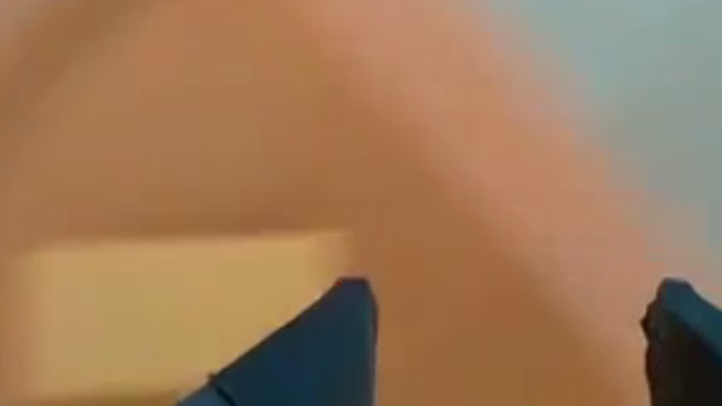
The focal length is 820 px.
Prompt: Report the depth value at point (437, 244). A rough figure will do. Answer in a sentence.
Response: Point (437, 244) lies at roughly 18 centimeters from the camera.

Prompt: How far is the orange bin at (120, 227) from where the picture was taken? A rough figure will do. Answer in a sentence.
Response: Measured from the camera, the orange bin at (120, 227) is 18 centimeters away.

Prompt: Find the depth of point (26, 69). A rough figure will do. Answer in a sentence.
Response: Point (26, 69) is at a depth of 18 centimeters.

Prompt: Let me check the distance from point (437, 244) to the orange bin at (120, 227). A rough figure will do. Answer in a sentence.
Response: The real-world distance between point (437, 244) and the orange bin at (120, 227) is approximately 7 centimeters.

